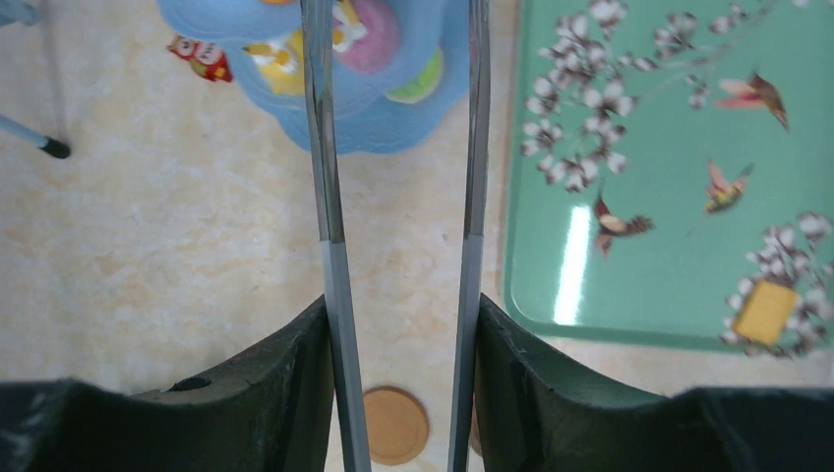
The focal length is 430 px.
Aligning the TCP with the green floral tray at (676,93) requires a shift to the right.
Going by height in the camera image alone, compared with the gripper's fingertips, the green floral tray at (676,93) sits higher.
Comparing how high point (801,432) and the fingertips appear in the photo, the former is lower.
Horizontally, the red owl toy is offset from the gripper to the left.
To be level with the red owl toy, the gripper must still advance 35 cm.
